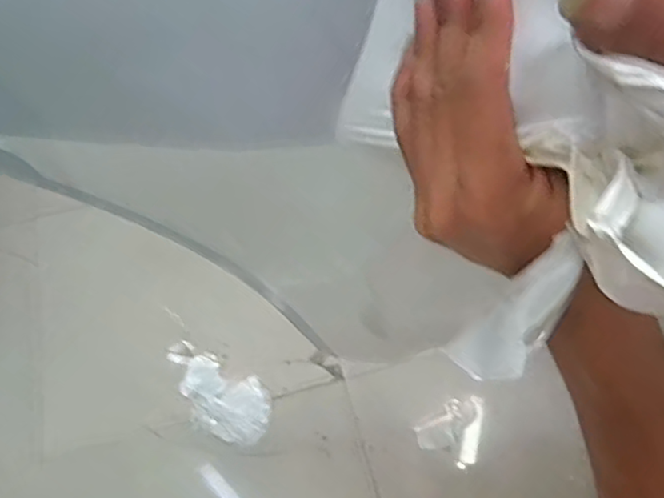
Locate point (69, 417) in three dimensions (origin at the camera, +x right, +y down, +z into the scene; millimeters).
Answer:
(-540, 346, 1279)

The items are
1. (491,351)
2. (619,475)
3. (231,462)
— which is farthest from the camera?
(231,462)

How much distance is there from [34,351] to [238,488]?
0.535 m

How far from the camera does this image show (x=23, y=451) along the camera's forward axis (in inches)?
49.31

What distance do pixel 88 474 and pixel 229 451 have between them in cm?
28.3

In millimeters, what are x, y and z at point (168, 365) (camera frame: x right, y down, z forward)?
(-344, 244, 1306)

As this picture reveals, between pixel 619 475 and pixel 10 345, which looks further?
pixel 10 345

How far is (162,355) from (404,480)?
559 mm

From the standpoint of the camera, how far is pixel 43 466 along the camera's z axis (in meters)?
1.238

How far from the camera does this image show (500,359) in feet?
0.848

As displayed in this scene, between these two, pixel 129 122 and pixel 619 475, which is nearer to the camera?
pixel 619 475

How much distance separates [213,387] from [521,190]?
1.132 m

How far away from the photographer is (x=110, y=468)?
1.221 m

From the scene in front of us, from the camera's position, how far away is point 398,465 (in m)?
1.206

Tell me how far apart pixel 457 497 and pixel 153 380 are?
0.650 meters

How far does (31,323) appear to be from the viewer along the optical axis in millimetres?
1360

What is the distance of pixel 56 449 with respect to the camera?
1253 millimetres

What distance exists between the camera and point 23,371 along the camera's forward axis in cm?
131.2

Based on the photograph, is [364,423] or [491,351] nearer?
[491,351]

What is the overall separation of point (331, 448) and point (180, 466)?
295mm

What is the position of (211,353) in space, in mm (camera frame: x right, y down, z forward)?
(-254, 220, 1312)

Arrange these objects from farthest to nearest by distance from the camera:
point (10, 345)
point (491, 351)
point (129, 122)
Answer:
point (10, 345) → point (129, 122) → point (491, 351)

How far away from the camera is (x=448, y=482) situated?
47.30 inches
